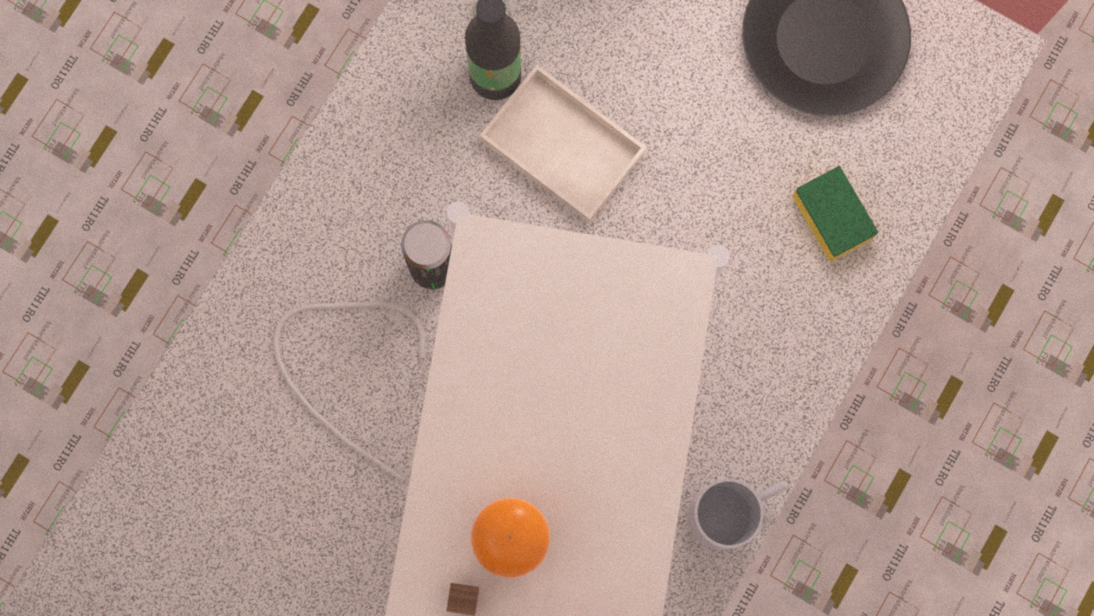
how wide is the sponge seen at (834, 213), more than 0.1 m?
No.
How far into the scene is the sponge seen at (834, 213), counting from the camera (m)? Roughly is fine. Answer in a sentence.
The distance between the lens and the sponge seen at (834, 213) is 1.9 m.
